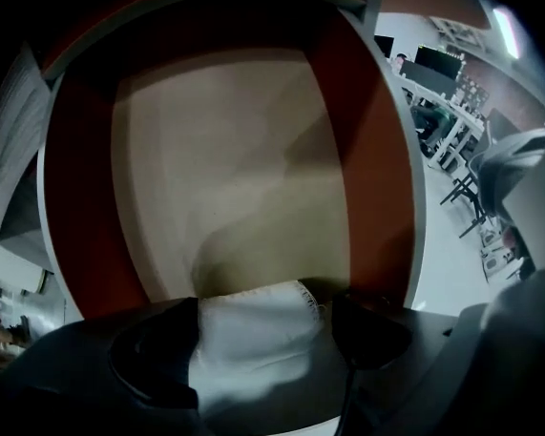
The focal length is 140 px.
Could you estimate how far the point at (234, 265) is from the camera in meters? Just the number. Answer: 0.104
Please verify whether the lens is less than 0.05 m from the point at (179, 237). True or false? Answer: False
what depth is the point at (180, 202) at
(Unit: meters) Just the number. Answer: 0.094
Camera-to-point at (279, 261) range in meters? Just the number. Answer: 0.110
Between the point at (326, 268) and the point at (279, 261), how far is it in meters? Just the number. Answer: 0.045
